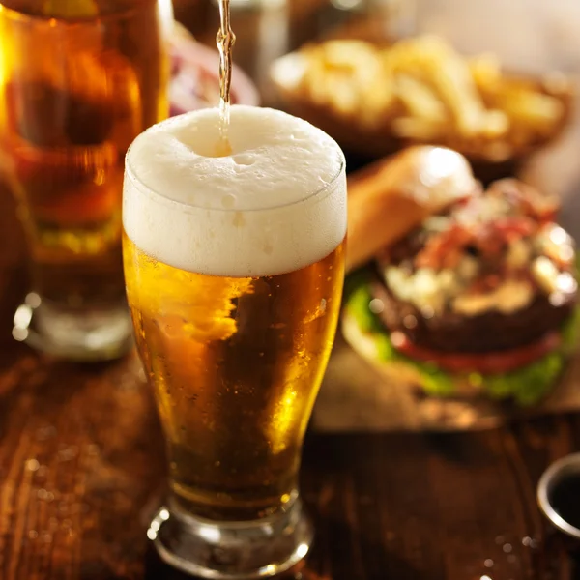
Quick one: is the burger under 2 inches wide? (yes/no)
no
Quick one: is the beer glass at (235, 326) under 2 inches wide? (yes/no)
no
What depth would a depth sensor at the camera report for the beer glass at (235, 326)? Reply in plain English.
23.3 inches.
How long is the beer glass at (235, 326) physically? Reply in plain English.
It comes to about 7.2 inches.
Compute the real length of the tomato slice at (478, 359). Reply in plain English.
Best guess, 3.3 inches.
